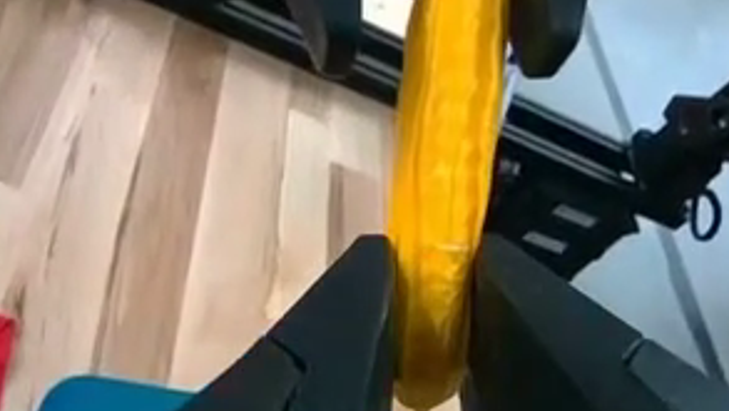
The distance between the lens and the surface at (409, 325) is ten centimetres.
Relative to the surface at (653, 389), the surface at (250, 93) is further back by fifty-two centimetres.
The camera is separated from the surface at (401, 203) by ten centimetres.
Between the surface at (588, 115) and the surface at (536, 120), the lens is nearest to the surface at (536, 120).
Along the camera's viewing axis, the surface at (177, 277) is forty-six centimetres out.
